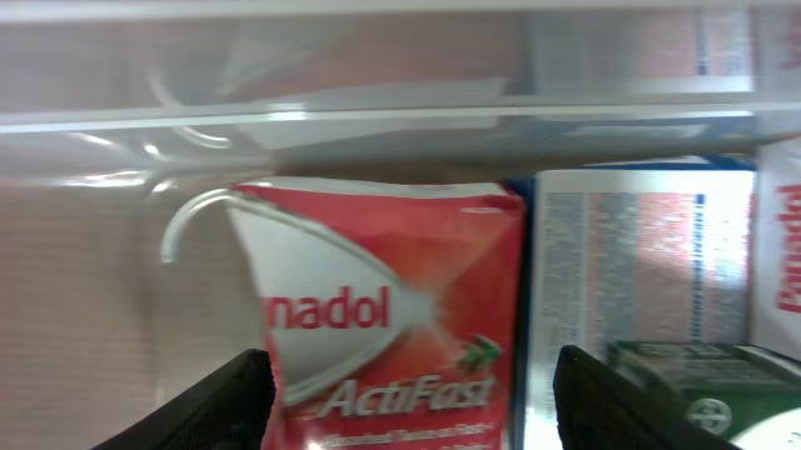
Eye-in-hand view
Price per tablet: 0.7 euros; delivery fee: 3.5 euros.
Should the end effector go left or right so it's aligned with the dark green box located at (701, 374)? right
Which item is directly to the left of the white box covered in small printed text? the red ActiFast box
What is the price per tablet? 0.7 euros
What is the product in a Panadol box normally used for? relieving pain
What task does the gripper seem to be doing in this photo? It seems to be reaching for a medicine box in a clear container.
